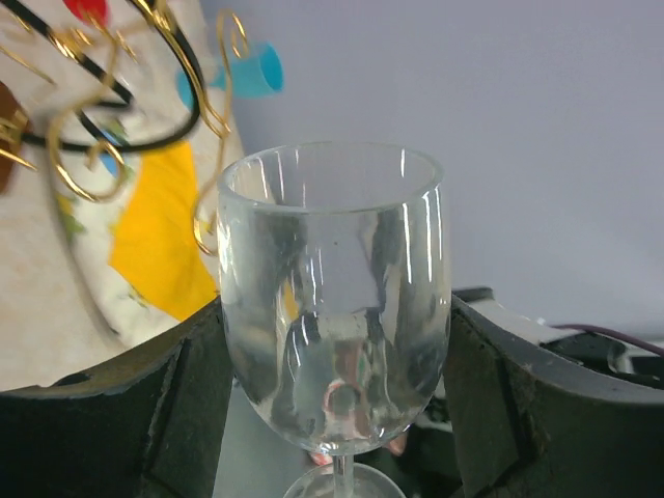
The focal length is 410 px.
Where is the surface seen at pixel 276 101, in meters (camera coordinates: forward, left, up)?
(0.865, 0.130, 0.318)

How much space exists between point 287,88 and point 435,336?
2.725 ft

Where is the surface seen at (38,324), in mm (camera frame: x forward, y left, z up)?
(442, 329, -82)

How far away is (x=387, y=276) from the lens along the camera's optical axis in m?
0.097

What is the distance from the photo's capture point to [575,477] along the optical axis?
6.4 cm

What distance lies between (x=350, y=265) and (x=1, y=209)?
482 millimetres

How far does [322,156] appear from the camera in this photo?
0.137 meters

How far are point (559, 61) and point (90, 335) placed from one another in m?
0.838

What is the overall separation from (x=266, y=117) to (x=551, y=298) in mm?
732

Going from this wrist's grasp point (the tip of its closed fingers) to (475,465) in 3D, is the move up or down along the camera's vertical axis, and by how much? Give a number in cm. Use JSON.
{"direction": "down", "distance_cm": 3.7}

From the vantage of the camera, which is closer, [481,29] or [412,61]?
[481,29]

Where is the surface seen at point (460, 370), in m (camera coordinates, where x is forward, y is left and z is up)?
(0.117, -0.036, -0.035)

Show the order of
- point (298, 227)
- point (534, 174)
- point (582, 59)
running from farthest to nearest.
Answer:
1. point (534, 174)
2. point (582, 59)
3. point (298, 227)

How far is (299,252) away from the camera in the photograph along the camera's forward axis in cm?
9.1

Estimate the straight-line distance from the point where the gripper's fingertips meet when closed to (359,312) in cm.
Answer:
5.3

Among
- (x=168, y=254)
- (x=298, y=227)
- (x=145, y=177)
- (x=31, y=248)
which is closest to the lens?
(x=298, y=227)

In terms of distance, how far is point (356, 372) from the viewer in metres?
0.102

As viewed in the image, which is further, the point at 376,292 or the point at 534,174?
the point at 534,174

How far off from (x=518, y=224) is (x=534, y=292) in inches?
6.33

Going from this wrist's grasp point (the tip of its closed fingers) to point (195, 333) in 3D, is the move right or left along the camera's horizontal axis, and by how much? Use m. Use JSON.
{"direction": "left", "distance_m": 0.037}

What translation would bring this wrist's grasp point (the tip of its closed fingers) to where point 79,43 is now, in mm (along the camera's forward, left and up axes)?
(134, 183, 165)

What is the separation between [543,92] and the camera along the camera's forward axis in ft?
2.361

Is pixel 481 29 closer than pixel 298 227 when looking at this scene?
No

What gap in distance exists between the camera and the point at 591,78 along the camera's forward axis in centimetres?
69.0

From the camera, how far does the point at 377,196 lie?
13.3 centimetres

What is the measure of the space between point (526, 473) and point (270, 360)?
61 mm

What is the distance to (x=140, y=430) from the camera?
73mm
